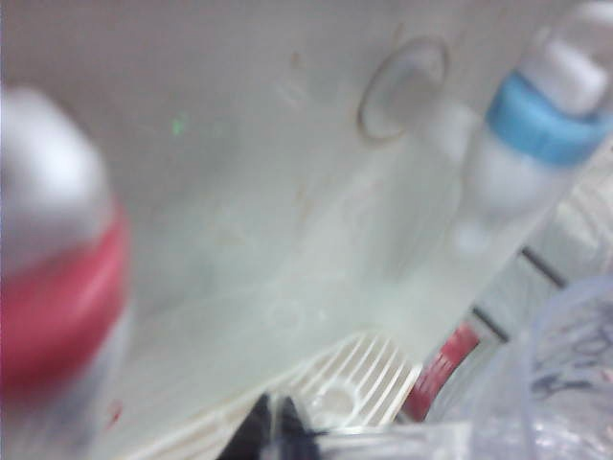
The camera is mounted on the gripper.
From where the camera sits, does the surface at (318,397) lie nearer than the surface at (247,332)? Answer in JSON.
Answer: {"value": false}
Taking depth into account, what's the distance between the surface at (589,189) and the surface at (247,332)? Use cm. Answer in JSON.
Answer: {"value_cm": 37.0}
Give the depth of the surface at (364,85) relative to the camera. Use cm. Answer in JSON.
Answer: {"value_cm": 11.6}
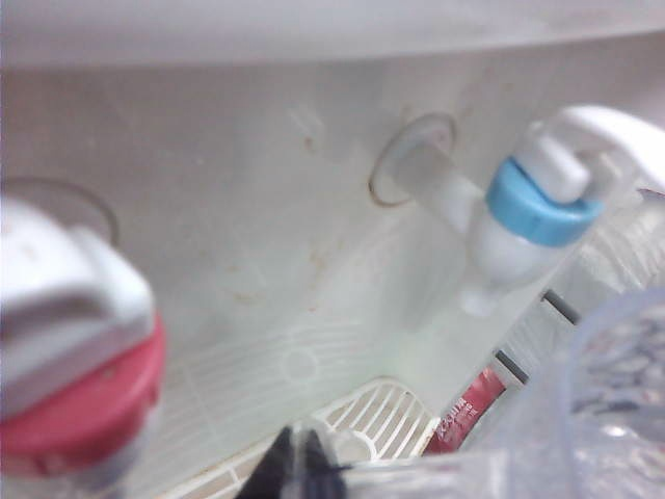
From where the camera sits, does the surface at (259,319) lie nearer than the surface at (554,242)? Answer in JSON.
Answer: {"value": false}
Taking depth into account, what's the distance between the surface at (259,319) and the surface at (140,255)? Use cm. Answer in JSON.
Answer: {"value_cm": 5.6}
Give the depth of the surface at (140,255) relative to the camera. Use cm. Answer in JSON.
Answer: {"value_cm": 10.6}
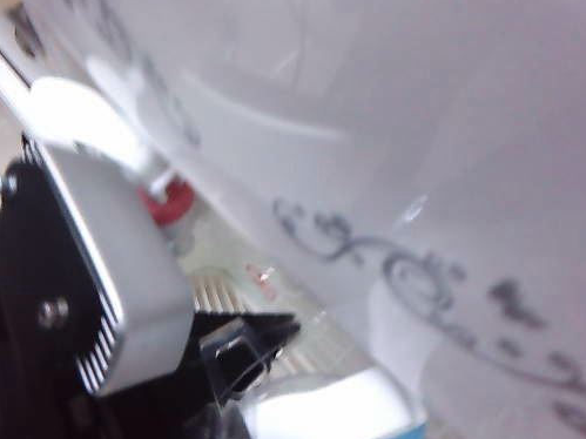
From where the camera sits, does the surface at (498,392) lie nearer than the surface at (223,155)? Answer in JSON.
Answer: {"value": true}
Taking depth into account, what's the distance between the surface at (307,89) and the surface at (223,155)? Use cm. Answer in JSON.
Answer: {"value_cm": 4.3}
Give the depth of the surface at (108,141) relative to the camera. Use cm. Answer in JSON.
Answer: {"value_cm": 17.0}
